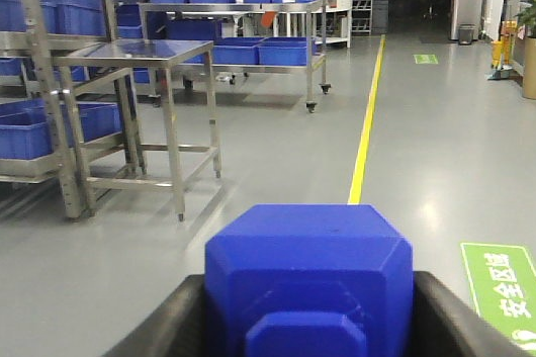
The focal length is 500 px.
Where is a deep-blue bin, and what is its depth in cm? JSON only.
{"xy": [309, 287], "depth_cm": 9.8}
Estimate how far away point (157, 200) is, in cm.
264.7
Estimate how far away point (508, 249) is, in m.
2.149
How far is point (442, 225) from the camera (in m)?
2.360
